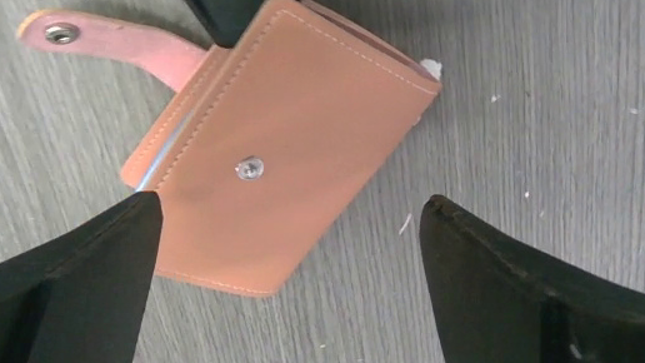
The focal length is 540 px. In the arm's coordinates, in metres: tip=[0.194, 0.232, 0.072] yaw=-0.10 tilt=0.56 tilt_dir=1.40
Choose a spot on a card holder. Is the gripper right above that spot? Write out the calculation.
Card holder: pixel (290, 114)
Where the gripper would land: (284, 172)
Gap right in the picture: about 0.002 m
Gap up in the picture: about 0.020 m
Picture right, in the arm's axes = (cos(yaw), sin(yaw)) = (cos(-0.10), sin(-0.10)) = (0.995, -0.100)
Picture up, in the arm's axes = (-sin(yaw), cos(yaw)) = (0.100, 0.995)
Move = gap right * picture right + gap up * picture up = 0.002 * (0.995, -0.100) + 0.020 * (0.100, 0.995) = (0.004, 0.020) m
Target = tip + move = (0.194, 0.232) + (0.004, 0.020) = (0.198, 0.252) m
Distance to move = sqrt(0.004^2 + 0.020^2) = 0.02040 m
Lined up (within 0.02 m)? 0.02040 >= 0.02, so no
